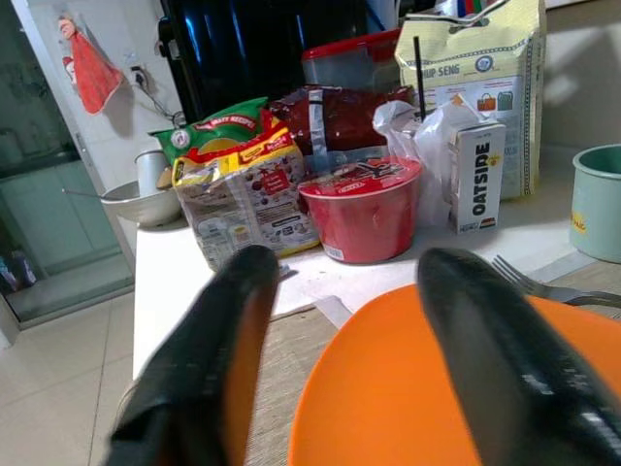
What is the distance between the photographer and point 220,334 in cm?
6.6

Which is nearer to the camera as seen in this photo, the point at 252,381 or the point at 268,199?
the point at 252,381

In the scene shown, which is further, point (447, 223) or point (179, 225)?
point (179, 225)

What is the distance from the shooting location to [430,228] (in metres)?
0.454

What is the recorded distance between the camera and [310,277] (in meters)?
0.412

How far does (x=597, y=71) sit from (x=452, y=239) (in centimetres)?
26.7

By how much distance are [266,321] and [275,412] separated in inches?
7.59

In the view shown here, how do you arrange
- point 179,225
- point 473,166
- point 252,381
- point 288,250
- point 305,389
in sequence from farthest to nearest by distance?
point 179,225, point 288,250, point 473,166, point 305,389, point 252,381

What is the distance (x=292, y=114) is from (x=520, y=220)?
0.299 m

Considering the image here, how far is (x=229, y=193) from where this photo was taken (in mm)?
425

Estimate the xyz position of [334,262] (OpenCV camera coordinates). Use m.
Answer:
(0.023, 0.035, 0.432)

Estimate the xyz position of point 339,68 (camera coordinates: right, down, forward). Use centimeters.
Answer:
(3.4, -21.5, 51.8)

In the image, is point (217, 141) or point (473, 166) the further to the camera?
point (217, 141)

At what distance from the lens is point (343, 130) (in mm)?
475

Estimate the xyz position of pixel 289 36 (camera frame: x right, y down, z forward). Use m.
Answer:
(-0.033, -0.271, 0.544)

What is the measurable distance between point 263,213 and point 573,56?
0.419 metres

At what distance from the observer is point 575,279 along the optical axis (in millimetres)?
324

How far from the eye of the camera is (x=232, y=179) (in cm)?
42.1

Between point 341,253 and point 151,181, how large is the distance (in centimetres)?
36.0

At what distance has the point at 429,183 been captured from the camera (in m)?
0.413

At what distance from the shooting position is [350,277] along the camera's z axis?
1.308ft

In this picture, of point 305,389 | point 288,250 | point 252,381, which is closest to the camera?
point 252,381

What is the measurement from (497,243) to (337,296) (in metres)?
0.175
